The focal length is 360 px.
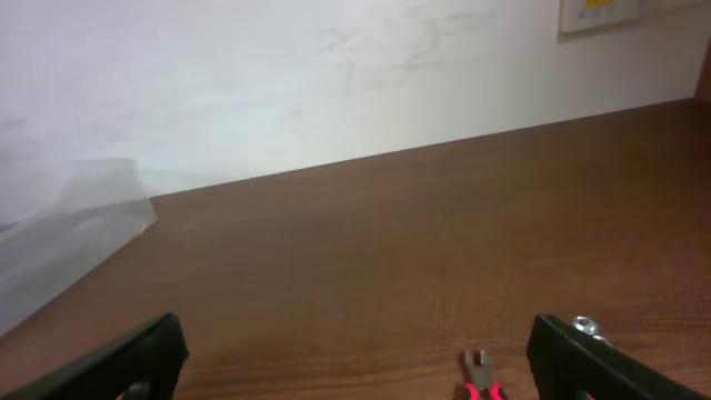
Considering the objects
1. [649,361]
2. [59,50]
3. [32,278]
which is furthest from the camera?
[59,50]

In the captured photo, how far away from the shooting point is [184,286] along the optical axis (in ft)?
1.305

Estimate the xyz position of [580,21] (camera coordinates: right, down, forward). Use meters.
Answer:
(0.324, -0.251, 0.507)

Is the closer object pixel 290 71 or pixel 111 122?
pixel 290 71

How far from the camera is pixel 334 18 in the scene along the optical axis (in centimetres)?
50.8

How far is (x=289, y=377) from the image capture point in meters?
0.277

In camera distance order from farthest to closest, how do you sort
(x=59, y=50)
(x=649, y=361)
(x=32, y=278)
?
(x=59, y=50)
(x=32, y=278)
(x=649, y=361)

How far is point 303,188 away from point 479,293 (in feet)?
1.042

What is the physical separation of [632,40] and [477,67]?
225mm

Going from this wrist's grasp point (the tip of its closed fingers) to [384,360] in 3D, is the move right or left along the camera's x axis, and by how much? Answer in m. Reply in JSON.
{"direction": "right", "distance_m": 0.025}

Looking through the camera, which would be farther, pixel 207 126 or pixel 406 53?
pixel 207 126

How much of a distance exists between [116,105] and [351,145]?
1.250 ft

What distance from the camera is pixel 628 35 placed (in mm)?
517

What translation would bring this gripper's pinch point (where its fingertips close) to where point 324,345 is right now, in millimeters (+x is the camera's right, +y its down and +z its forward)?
(-22, 86, 203)

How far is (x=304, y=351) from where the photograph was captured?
0.967ft

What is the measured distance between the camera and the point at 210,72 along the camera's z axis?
54.5cm

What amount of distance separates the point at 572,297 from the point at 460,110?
358 millimetres

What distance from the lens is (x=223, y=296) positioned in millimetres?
373

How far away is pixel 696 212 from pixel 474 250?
21.7 centimetres

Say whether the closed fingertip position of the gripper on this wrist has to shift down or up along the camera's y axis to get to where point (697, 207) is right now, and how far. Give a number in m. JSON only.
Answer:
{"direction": "up", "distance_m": 0.026}

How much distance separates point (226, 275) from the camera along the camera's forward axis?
40.2 cm

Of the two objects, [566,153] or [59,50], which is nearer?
[566,153]

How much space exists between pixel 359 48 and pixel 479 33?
0.571 feet

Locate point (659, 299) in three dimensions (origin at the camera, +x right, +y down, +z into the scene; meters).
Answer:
(0.238, 0.078, 0.277)

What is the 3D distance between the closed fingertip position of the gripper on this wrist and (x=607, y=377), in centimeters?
5.5

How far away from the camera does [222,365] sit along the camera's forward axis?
29.9cm

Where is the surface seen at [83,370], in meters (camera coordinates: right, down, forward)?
(-0.048, 0.030, 0.063)
